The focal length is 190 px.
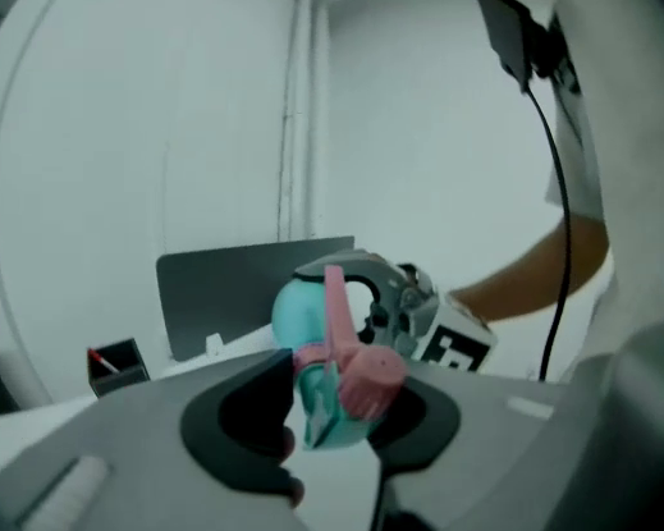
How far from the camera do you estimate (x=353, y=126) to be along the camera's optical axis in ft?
2.753

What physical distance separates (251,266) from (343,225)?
0.623 metres

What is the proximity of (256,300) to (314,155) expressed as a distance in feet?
2.608

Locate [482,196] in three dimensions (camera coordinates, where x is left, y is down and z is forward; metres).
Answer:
(-0.619, -0.267, 0.662)

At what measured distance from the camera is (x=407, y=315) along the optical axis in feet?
0.582

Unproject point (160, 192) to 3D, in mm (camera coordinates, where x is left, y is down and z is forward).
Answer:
(459, -194, 382)

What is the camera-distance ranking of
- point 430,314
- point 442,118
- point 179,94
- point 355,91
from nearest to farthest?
point 430,314 < point 179,94 < point 442,118 < point 355,91

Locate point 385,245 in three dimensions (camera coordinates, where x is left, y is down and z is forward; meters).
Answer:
(-0.250, -0.093, 0.884)

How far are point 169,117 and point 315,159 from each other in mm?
683

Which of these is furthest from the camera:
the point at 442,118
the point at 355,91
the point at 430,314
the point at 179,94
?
the point at 355,91

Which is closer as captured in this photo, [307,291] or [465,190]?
[307,291]

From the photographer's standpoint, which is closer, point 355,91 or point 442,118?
point 442,118

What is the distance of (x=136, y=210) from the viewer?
1.100ft

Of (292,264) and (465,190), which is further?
(465,190)

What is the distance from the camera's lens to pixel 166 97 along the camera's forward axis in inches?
12.04

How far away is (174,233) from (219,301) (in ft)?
0.926

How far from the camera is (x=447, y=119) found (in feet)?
2.143

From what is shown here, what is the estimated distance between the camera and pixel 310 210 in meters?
0.964

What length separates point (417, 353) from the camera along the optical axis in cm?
17.5

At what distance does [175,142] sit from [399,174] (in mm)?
857

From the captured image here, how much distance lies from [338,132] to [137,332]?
1.183 meters

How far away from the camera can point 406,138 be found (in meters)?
0.752

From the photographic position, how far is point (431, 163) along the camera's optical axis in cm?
72.8
